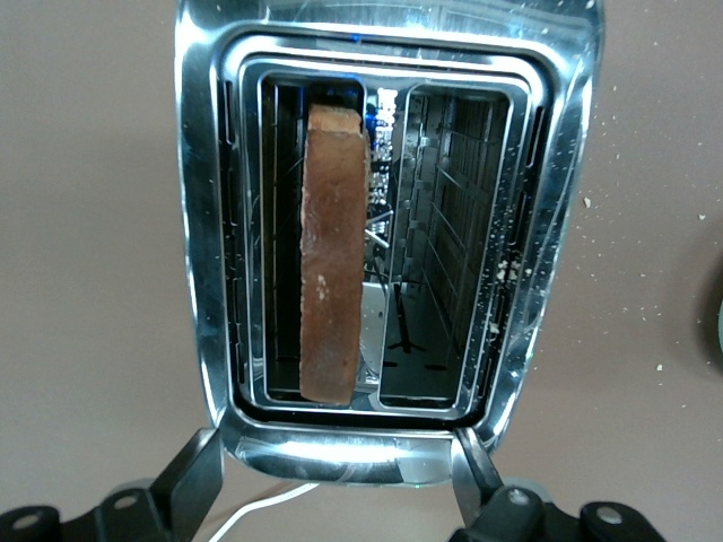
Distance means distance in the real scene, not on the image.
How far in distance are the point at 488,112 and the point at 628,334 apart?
325 millimetres

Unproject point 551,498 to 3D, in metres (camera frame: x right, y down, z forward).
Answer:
(0.207, 0.246, 0.480)

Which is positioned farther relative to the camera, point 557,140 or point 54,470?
point 54,470

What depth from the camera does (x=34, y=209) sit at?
0.352 m

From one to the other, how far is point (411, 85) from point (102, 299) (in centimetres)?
35.1

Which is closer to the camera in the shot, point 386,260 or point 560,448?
point 386,260

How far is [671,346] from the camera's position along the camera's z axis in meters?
0.404

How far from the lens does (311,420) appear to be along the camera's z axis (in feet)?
0.684

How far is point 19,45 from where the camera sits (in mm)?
308

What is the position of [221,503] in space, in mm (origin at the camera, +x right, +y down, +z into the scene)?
(-157, 250, 478)

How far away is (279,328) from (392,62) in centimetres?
11.6

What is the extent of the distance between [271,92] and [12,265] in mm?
347

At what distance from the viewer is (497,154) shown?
0.540ft

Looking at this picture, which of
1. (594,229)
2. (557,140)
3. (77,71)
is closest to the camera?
(557,140)

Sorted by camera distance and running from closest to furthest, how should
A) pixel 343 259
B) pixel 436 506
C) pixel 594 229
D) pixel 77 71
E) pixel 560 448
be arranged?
pixel 343 259
pixel 77 71
pixel 594 229
pixel 560 448
pixel 436 506

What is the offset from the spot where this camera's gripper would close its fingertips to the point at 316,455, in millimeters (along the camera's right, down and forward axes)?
(-13, 26, 50)

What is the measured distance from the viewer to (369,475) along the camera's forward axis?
0.219 m

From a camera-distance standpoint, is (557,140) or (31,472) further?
(31,472)

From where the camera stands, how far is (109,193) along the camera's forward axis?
1.140ft

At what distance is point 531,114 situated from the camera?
0.155 meters

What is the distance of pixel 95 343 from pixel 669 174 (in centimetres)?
51.4

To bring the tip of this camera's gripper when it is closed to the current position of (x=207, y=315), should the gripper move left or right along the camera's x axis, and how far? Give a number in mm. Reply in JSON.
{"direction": "left", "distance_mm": 56}

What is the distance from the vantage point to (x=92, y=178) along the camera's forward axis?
1.126 feet

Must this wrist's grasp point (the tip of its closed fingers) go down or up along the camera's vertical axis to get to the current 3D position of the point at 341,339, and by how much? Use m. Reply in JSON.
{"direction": "up", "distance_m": 0.042}

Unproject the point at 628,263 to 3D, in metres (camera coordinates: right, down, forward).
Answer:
(0.226, -0.011, 0.373)

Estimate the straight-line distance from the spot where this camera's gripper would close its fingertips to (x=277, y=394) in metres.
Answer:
0.049

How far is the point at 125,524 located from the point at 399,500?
44.0cm
